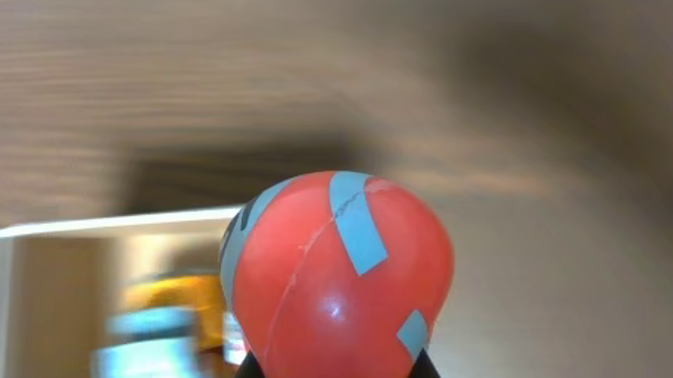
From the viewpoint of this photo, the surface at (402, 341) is 7.4 centimeters away.
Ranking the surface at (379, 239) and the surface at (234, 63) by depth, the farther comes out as the surface at (234, 63).
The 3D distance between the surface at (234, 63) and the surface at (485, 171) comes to 19.7 centimeters.
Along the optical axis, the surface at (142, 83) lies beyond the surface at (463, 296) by 5.2 centimeters.
